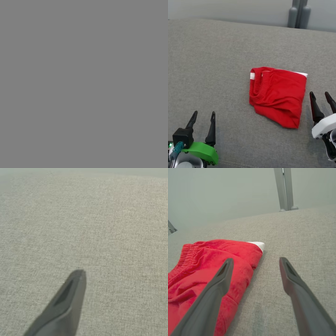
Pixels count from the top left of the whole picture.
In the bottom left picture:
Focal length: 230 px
Query: Camera-to-point at <140, 296> range?
Result: Approximately 19.6 centimeters
Query: How far do you reckon the point at <112, 313> is from the point at <111, 245>?
Result: Approximately 8.8 centimeters
Query: Estimate the distance between the camera and the point at <112, 313>.
Result: Approximately 18.8 centimeters
Query: Guess how far the point at <23, 326> is from the lens.
Result: Approximately 19.1 centimeters
Query: how far away is the point at <140, 296> from the point at <101, 192>
Result: Approximately 21.7 centimeters
Query: What's the depth of the point at <111, 245> in this frame?
Result: Approximately 25.3 centimeters
Query: The point at <120, 251> is how far from the camera?
Result: Approximately 24.4 centimeters
